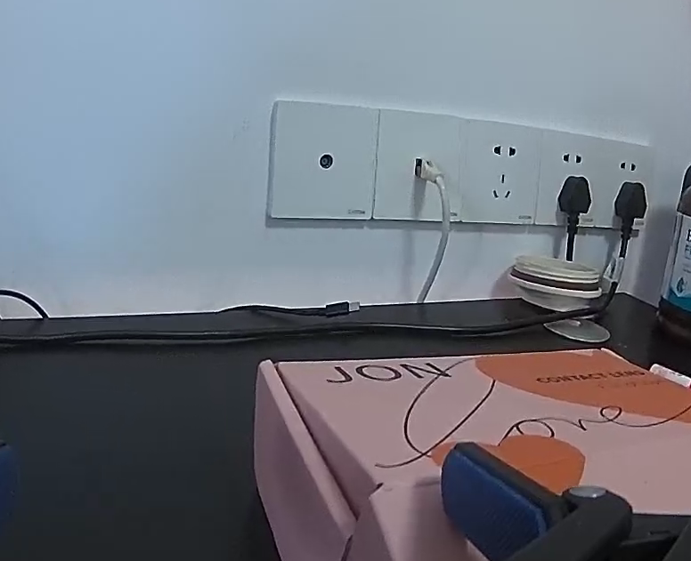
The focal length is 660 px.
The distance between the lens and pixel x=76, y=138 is 0.430m.
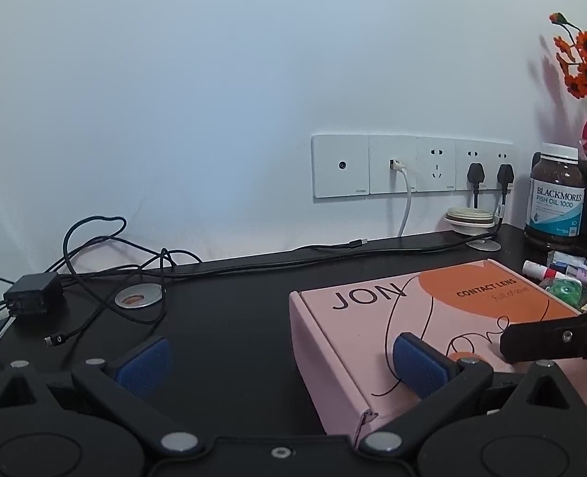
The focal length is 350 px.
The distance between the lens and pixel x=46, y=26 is 0.327m.
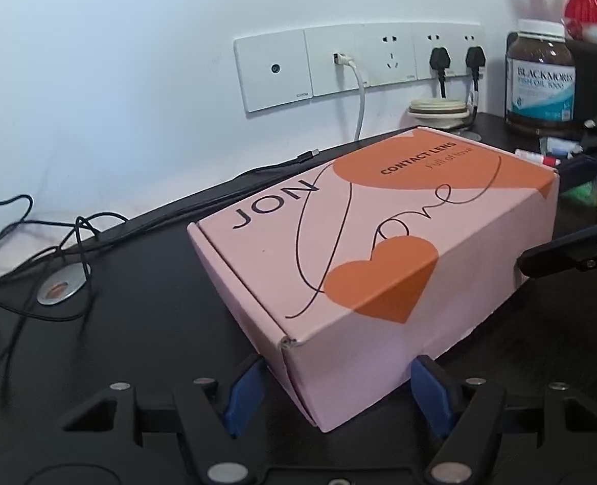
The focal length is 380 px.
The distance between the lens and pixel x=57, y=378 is 0.198m.
